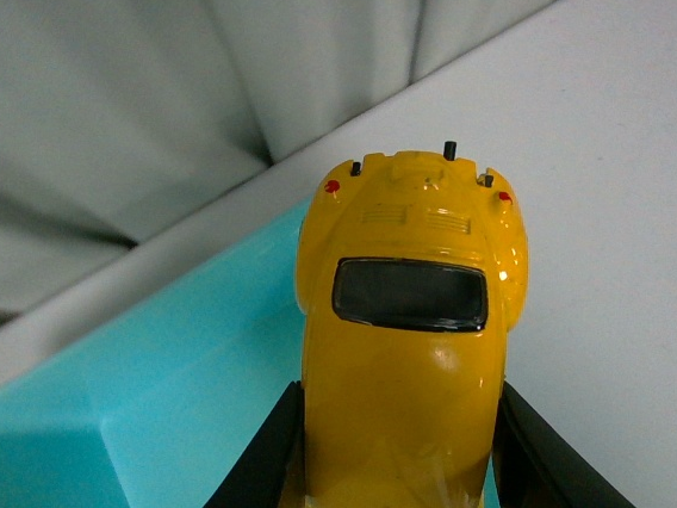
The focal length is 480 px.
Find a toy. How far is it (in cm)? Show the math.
Location: (411, 259)
Edge pixels: (303, 354), (504, 354)
Size in the image = 504 − 303 = 201 px
Actual size ≈ 3.5 cm
Distance from the camera = focal length × actual size / size in the image = 480 × 3.5 / 201 = 8.4 cm
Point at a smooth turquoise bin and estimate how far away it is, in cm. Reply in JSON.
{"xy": [97, 453], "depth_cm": 31.7}
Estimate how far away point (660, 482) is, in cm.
28.6
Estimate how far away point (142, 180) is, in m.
0.291
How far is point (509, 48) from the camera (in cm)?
37.6
